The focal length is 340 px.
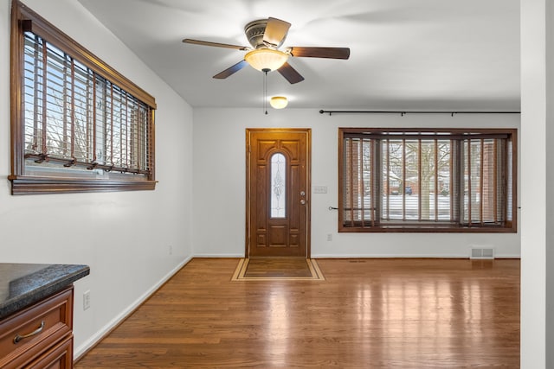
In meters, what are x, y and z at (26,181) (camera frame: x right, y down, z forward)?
(-1.30, -0.02, 1.74)

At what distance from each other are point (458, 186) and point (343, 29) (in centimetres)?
384

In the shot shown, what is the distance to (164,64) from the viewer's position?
3332mm

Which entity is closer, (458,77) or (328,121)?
(458,77)

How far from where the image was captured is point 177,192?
4512 millimetres

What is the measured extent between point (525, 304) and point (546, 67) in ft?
2.97

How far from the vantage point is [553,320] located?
121 centimetres

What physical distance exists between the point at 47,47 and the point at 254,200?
12.0 ft

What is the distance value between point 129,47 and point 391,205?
4234mm

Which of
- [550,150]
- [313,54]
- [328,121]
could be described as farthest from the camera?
[328,121]

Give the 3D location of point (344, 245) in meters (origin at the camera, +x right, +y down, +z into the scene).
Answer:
(1.06, 0.97, 5.29)

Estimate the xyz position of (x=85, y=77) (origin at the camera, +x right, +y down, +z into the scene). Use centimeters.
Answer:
(-134, -75, 235)

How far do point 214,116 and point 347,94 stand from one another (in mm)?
2095

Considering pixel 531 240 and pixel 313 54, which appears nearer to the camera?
pixel 531 240

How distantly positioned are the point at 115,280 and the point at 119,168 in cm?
93

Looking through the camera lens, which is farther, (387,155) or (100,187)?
(387,155)

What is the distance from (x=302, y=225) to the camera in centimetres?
534

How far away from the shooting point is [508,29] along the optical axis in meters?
2.57

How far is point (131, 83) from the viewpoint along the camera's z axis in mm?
3006

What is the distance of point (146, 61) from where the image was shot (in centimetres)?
327

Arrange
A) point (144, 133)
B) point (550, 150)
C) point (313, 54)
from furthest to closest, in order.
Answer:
point (144, 133)
point (313, 54)
point (550, 150)

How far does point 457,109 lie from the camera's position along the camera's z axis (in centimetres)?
519

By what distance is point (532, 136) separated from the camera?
1.28m
